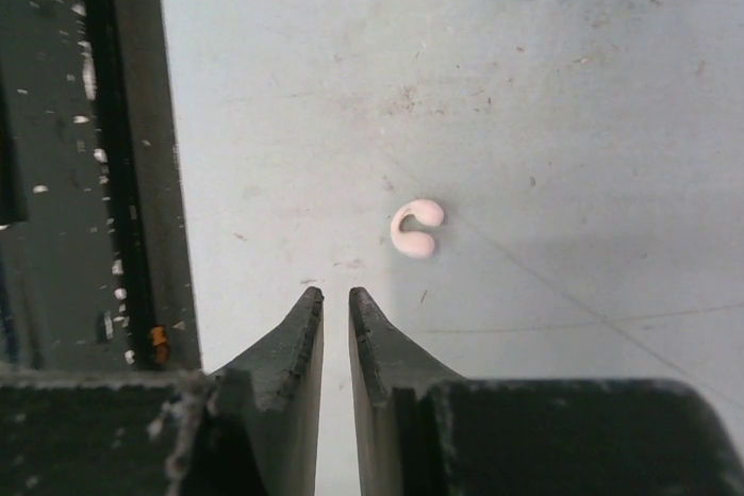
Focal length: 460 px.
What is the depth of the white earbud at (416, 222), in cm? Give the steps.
True size: about 2.7 cm
Edges: (407, 254), (423, 199)
Apparent size = sqrt((423 - 407)^2 + (254 - 199)^2) = 57 px
Distance = focal length * true size / apparent size = 460 * 2.7 / 57 = 21.8 cm
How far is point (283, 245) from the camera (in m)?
0.223
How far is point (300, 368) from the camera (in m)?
0.085
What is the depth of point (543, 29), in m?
0.204
